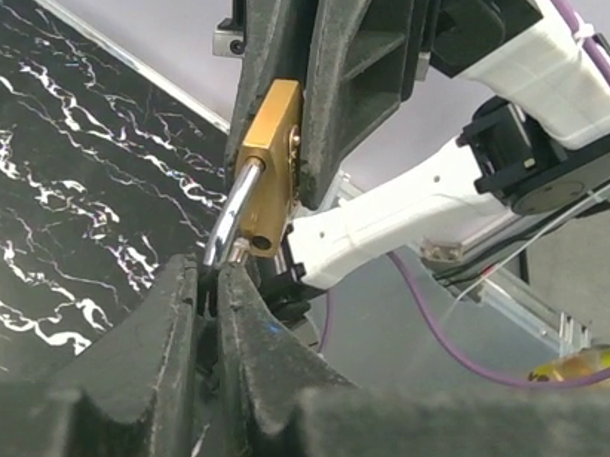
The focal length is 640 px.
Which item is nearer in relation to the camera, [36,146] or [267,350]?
[267,350]

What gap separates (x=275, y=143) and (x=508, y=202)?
427 millimetres

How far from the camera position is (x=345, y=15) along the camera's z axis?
0.175m

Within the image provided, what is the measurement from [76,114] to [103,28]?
0.557 feet

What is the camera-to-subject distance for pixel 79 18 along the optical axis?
2.802 feet

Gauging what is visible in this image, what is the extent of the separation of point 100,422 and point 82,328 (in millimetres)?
646

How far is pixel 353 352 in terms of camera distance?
816mm

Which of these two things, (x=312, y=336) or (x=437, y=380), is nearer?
(x=312, y=336)

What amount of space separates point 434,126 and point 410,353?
0.972 feet

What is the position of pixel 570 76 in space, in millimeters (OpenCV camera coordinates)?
(166, -97, 425)

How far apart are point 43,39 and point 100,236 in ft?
0.968

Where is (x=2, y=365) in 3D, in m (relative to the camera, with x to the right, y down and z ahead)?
(-0.286, 0.131, 0.581)

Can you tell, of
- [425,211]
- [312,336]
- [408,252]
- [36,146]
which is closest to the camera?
[425,211]

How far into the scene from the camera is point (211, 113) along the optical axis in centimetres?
88.9

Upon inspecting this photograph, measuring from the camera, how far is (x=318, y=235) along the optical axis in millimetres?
634

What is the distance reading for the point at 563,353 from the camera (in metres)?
1.026

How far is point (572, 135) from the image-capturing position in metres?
0.490

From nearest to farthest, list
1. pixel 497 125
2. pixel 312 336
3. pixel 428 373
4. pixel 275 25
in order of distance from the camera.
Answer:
1. pixel 275 25
2. pixel 497 125
3. pixel 312 336
4. pixel 428 373

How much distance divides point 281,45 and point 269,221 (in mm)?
51

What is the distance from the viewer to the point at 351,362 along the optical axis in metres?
0.808

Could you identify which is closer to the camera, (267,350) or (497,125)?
(267,350)

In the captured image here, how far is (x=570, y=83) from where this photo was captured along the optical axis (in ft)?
1.417

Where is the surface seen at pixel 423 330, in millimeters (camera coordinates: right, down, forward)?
(156, 136, 903)
